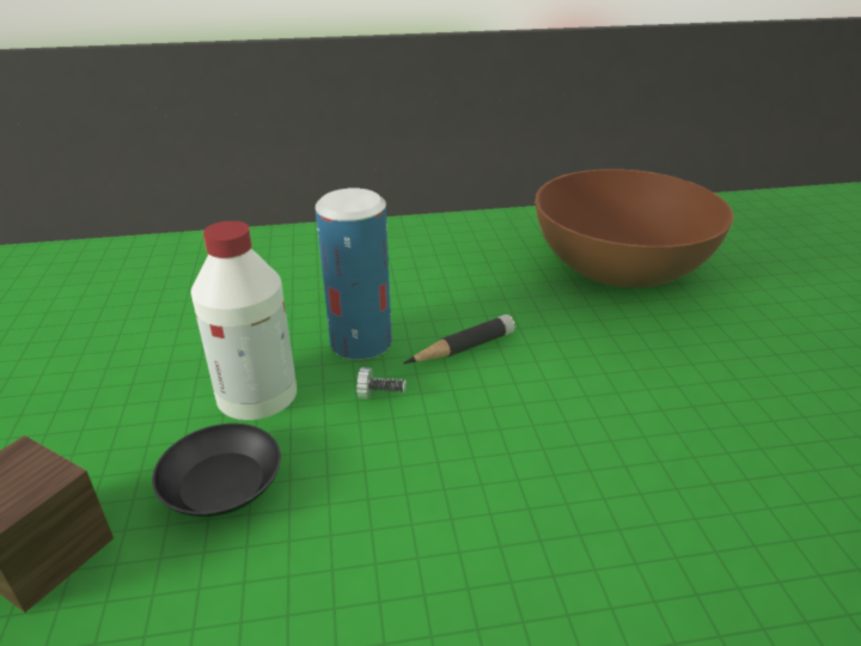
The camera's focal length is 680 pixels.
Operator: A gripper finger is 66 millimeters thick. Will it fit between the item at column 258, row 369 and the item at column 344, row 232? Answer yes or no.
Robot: No.
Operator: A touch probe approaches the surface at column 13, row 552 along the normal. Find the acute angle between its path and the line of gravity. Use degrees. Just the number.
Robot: 90
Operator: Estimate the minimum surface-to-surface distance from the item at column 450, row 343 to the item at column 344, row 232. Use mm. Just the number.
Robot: 26
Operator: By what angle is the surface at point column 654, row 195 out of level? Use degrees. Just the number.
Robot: 69
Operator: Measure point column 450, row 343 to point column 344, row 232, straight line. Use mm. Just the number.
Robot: 131
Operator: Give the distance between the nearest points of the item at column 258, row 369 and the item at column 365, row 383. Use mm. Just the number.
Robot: 51
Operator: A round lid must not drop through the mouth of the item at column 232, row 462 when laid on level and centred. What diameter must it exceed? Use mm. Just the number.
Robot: 77
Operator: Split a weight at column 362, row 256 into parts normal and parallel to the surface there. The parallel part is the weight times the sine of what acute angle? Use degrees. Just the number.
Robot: 90
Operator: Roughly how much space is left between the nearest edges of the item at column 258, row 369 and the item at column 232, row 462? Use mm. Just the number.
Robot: 26
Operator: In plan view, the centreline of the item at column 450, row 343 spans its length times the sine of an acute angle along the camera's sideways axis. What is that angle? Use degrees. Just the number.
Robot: 58
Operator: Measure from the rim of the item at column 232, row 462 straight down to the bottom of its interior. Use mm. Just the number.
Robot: 15
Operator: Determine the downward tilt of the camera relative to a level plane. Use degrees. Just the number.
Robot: 33
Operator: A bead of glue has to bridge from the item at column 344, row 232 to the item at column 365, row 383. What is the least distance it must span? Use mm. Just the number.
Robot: 29
